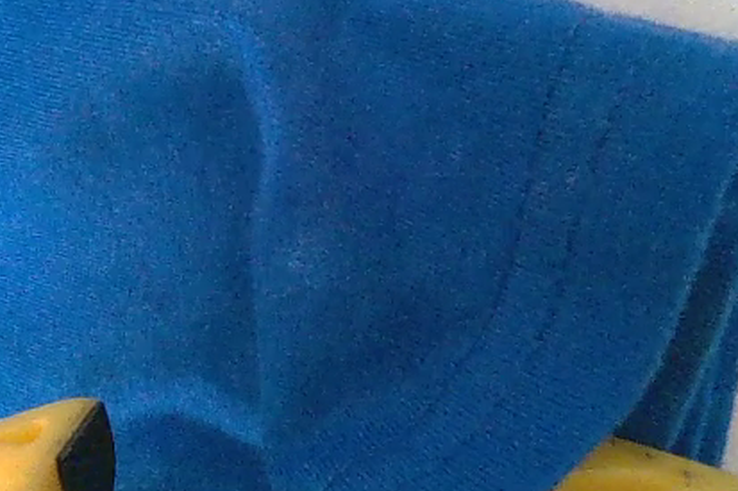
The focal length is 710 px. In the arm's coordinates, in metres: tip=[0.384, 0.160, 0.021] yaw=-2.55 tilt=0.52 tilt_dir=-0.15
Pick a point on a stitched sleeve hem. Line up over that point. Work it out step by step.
Stitched sleeve hem: at (540, 252)
Spot straight below the gripper: (285, 423)
Error right in the picture: about 0.031 m
Error up in the picture: about 0.028 m
Picture right, in the arm's axes = (cos(yaw), sin(yaw)) = (cos(-2.55), sin(-2.55)) = (-0.830, -0.558)
Picture up, in the arm's axes = (-sin(yaw), cos(yaw)) = (0.558, -0.830)
Move = error right * picture right + error up * picture up = 0.031 * (-0.830, -0.558) + 0.028 * (0.558, -0.830) = (-0.010, -0.041) m
Goal = tip + move = (0.384, 0.160) + (-0.010, -0.041) = (0.374, 0.119) m
Distance to move = sqrt((-0.010)^2 + (-0.041)^2) = 0.042 m
Lined up before the move (within 0.02 m)? 0.042 >= 0.02, so no
